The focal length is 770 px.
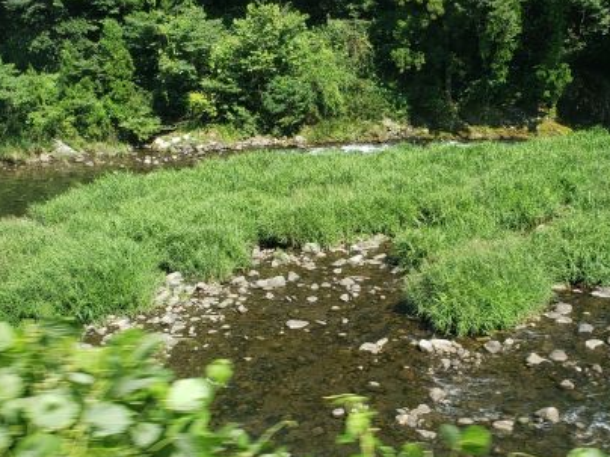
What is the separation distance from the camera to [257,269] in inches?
556

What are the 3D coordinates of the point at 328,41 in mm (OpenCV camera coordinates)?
(1077, -8461, 35870)

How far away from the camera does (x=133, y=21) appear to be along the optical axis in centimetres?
3483

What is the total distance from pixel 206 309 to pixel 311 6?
28.7 metres

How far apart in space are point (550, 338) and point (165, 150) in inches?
937

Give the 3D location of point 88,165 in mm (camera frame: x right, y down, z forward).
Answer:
(-8289, -2372, 29713)

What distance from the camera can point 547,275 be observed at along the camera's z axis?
1203 cm

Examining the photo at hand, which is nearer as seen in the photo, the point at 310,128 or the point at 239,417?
the point at 239,417

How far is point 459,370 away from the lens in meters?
9.69

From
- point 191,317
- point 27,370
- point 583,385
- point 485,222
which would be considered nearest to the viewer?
point 27,370

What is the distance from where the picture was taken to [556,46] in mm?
32296

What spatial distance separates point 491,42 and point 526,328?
23.1 metres

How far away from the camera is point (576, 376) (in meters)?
9.25

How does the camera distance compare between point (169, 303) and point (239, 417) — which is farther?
point (169, 303)

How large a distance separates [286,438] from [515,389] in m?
2.87

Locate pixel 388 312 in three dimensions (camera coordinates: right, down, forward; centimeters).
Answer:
(131, 133, 1184)

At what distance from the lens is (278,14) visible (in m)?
33.0

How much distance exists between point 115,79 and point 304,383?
26.5 metres

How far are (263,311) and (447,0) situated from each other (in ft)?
74.8

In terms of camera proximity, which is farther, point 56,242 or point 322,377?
point 56,242

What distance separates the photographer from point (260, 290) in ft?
43.1

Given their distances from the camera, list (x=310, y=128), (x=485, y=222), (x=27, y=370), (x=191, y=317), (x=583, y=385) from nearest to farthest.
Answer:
1. (x=27, y=370)
2. (x=583, y=385)
3. (x=191, y=317)
4. (x=485, y=222)
5. (x=310, y=128)

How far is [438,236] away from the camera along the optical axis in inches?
542
